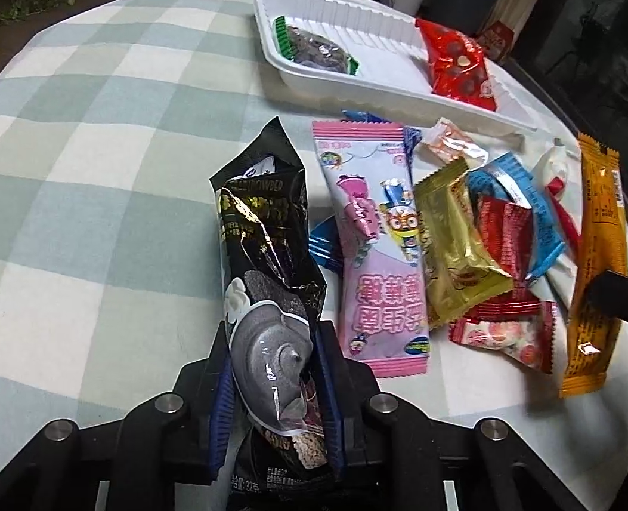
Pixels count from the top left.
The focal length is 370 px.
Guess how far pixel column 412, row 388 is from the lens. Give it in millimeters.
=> Roughly 154 mm.
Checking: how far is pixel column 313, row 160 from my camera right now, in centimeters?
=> About 21.6 cm.
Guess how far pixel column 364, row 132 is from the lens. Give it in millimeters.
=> Estimated at 171 mm.
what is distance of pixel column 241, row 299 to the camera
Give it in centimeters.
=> Close to 10.5 cm.
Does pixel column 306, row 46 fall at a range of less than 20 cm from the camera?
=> No.
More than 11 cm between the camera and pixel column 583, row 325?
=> Yes.
